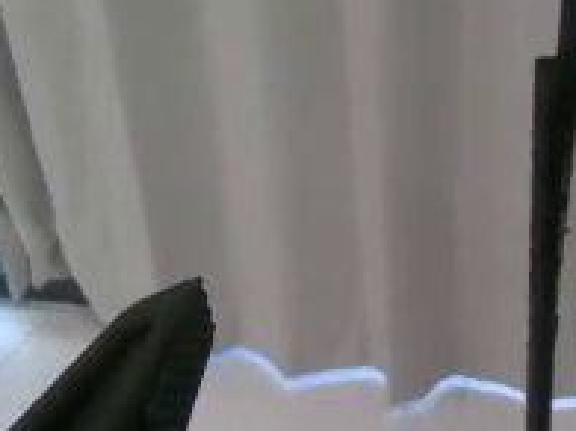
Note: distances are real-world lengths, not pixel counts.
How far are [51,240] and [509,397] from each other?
86.0cm

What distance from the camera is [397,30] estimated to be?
1.34 meters

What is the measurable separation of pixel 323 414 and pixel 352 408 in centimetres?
4.8

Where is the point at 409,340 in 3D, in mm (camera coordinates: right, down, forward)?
(196, 201, 1528)

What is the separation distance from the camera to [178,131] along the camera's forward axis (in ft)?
5.11

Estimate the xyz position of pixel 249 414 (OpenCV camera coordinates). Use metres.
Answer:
(-0.056, 0.320, 1.555)

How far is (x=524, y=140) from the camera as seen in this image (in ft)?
4.51

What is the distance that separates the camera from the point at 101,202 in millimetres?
1676

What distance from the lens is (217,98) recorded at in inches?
59.96

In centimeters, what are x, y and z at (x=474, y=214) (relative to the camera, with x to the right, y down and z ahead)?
(28.9, -0.3, 147.1)

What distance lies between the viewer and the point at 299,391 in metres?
1.59

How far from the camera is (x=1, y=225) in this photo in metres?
1.83

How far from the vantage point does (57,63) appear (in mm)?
1604

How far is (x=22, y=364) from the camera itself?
5.781 feet
